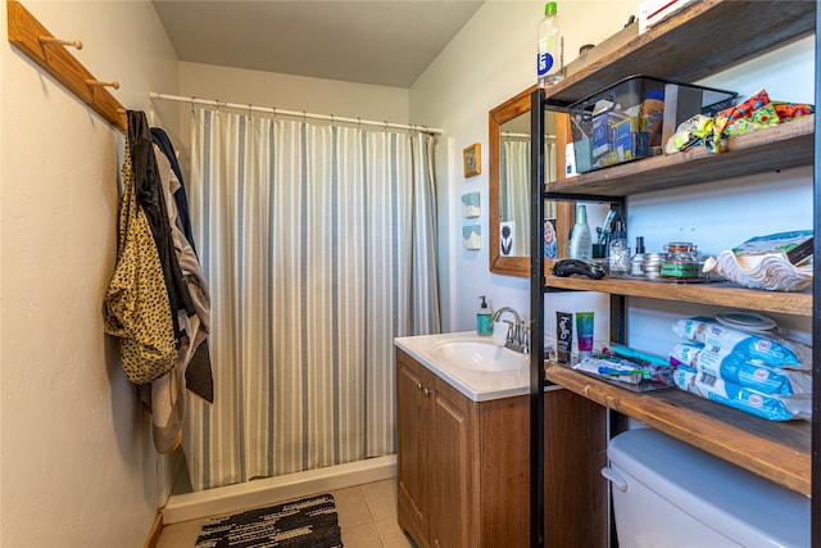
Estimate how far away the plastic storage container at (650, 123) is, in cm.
86.0
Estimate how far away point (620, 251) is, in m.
0.975
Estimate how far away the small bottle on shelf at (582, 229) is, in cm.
121.7
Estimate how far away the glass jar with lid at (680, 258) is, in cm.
80.9
